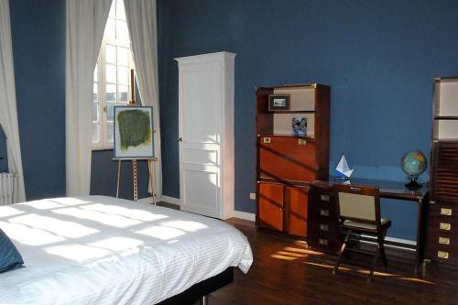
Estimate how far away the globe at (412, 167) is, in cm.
383.4
